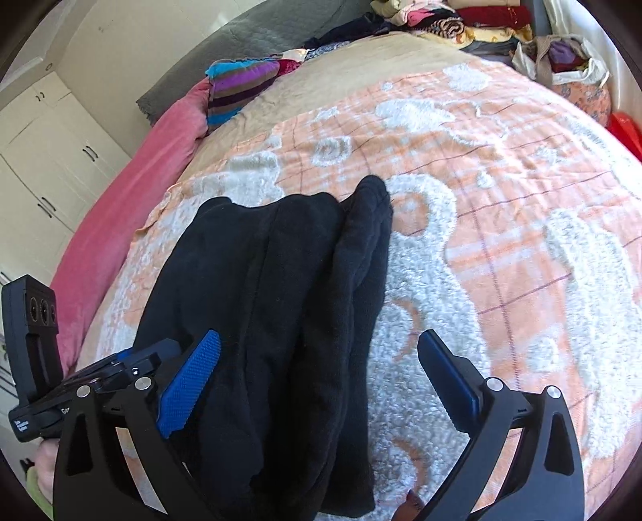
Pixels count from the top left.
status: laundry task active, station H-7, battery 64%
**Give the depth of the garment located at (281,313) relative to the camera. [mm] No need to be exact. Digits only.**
113

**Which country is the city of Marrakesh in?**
Marrakesh is in Morocco.

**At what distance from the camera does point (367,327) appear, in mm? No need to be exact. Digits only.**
140

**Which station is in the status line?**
Station H-7

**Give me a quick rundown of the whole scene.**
A two-jawed black gripper is over a bed with a black garment laid on a peach and white patterned blanket. Piles of folded clothes sit at the far end of the bed, and a pink fabric runs along the left edge. White cabinets are visible in the background on the left.

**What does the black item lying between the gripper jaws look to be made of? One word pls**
Fabric

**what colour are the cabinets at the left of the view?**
White

